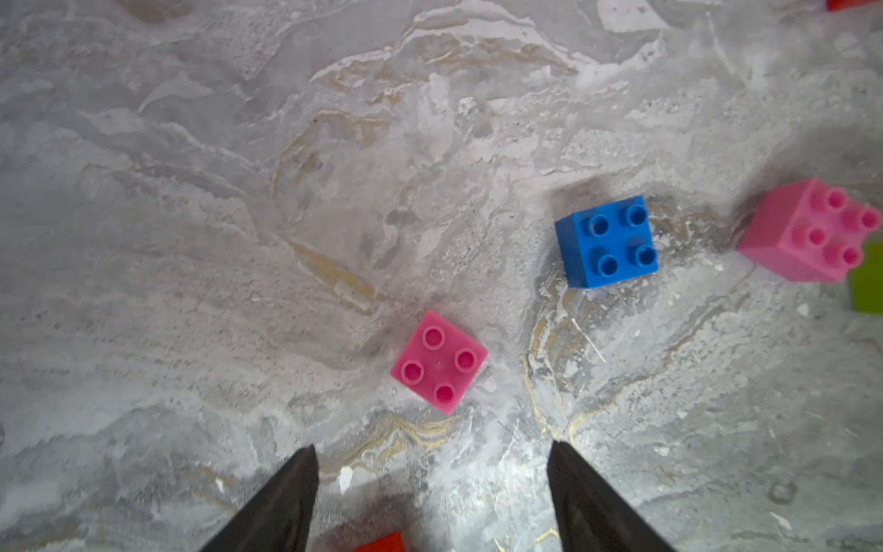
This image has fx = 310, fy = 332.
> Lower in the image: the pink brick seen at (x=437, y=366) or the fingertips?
The fingertips.
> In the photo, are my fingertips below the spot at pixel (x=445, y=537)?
No.
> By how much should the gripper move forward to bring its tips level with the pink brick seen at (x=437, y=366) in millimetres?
40 millimetres.
